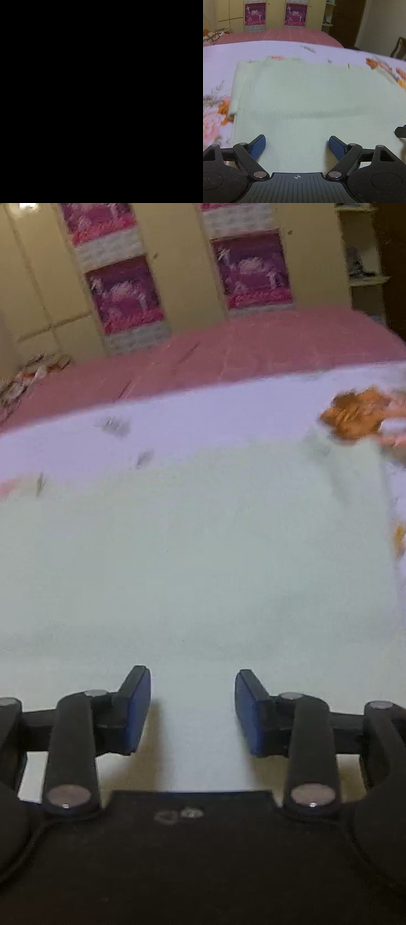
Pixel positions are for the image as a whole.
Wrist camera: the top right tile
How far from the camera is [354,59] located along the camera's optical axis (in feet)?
1.305

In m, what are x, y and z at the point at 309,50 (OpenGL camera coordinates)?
(0.017, 0.158, -0.380)

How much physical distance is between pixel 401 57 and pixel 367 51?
1.172 m

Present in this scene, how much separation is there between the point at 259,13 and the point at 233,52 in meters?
2.179

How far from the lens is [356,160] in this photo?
76 millimetres

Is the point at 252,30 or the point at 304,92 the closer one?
the point at 304,92

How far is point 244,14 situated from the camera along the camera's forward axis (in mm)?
1763

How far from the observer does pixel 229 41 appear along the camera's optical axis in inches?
51.27

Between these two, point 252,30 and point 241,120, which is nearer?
point 241,120

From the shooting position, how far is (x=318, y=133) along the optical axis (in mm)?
170

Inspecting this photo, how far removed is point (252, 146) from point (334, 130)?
118 millimetres

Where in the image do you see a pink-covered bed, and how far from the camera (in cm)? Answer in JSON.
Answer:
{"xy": [272, 35], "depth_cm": 132.7}

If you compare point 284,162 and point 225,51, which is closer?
point 284,162

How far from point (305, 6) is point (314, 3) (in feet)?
0.616

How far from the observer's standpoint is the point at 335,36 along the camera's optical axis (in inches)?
113.20

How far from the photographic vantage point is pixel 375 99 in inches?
9.43

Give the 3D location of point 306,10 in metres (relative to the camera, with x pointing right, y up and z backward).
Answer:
(0.068, 1.721, -1.968)

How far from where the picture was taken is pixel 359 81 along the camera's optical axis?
281 millimetres

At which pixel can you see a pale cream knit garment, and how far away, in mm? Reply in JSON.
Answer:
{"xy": [314, 98], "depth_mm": 211}

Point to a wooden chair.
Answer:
(402,47)
